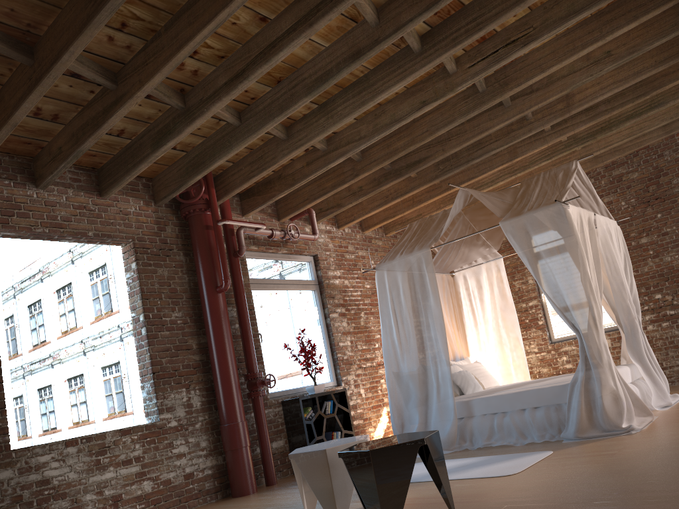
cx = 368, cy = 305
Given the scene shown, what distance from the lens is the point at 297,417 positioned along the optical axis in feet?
21.8

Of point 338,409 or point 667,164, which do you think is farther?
point 667,164

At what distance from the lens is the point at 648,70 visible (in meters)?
5.91

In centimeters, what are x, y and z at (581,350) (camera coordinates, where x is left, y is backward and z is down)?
(-193, -531, 41)

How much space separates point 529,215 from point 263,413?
3384 mm

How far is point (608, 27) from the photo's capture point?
5.02 m

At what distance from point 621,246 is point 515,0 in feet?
10.9

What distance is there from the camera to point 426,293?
20.4ft

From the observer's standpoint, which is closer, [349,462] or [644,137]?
[349,462]

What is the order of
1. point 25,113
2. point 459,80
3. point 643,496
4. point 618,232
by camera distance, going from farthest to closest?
1. point 618,232
2. point 459,80
3. point 25,113
4. point 643,496

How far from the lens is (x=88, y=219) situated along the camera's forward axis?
18.0 feet

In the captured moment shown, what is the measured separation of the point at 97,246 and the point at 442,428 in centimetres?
2496

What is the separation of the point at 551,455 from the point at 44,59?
181 inches

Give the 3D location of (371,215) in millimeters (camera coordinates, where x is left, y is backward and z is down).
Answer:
(-40, -8789, -1343)

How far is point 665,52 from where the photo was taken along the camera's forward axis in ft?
19.1

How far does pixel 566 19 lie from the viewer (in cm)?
465

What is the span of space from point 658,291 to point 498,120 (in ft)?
12.0

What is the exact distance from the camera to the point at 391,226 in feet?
30.5

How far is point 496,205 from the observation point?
6.02 meters

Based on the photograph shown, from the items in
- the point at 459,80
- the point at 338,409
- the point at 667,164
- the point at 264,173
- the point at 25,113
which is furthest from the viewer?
the point at 667,164

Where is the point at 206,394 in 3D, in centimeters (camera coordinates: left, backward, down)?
(167, -604, 92)

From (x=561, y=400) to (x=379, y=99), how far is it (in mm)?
3180

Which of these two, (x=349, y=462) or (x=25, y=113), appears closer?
(x=349, y=462)
